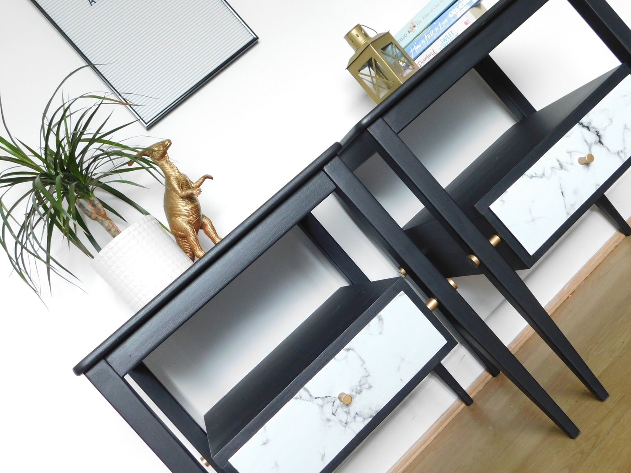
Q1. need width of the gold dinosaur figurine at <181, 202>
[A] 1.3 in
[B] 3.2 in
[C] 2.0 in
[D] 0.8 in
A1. [B]

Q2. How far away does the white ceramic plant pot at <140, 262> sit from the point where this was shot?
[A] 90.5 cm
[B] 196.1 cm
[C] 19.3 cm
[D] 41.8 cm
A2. [A]

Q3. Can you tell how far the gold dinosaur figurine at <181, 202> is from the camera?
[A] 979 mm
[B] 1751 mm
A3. [A]

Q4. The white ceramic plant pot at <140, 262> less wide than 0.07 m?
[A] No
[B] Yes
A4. [A]

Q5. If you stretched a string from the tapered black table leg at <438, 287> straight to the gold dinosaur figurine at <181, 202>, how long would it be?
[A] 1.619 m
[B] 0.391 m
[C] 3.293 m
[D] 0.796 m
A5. [B]

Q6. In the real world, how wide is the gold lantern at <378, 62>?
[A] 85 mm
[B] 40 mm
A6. [A]

